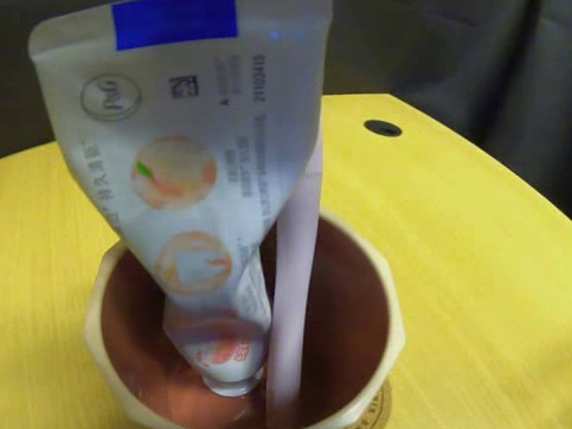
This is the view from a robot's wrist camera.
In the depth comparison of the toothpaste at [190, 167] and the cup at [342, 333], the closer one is the toothpaste.
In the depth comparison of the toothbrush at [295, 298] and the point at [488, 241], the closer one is the toothbrush at [295, 298].
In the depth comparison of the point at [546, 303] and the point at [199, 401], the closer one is the point at [199, 401].
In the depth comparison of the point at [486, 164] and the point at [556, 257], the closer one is the point at [556, 257].
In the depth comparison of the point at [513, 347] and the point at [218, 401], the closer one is the point at [218, 401].
